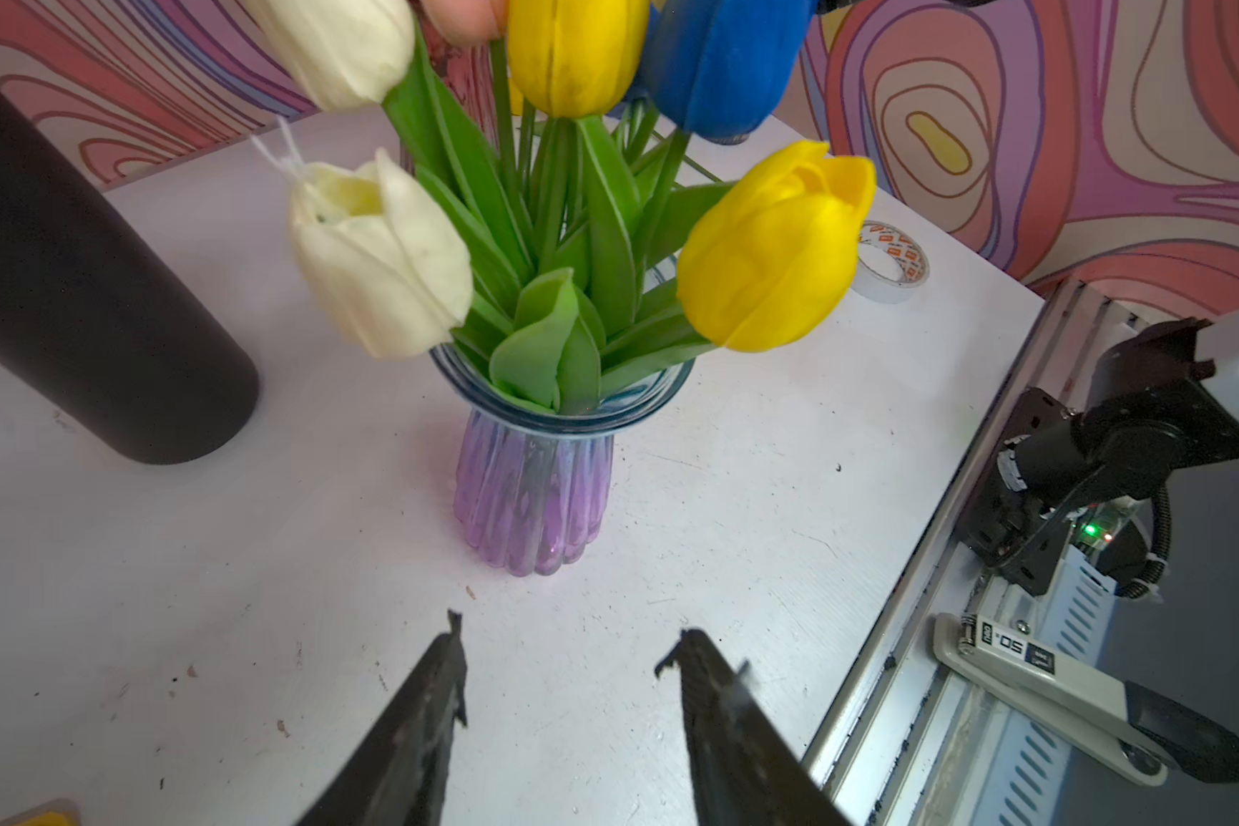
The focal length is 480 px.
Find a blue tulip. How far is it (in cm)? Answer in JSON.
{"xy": [725, 40], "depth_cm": 9.6}
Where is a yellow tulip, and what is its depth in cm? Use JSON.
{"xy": [768, 258], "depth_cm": 9.3}
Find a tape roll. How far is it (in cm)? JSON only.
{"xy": [878, 287], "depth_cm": 49.3}
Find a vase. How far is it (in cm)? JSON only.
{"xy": [5, 243], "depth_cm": 19.9}
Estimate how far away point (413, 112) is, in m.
0.133
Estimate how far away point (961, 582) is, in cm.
37.3
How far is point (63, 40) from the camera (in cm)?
39.4
